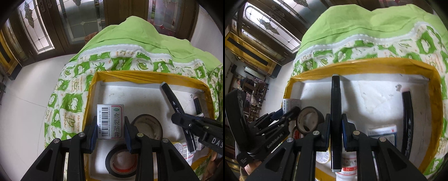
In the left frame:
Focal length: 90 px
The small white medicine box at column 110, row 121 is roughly 0.033 m across.
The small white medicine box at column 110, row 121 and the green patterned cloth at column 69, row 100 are 0.103 m apart.
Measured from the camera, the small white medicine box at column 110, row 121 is 0.099 m away.
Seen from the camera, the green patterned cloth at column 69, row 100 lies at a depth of 0.158 m.
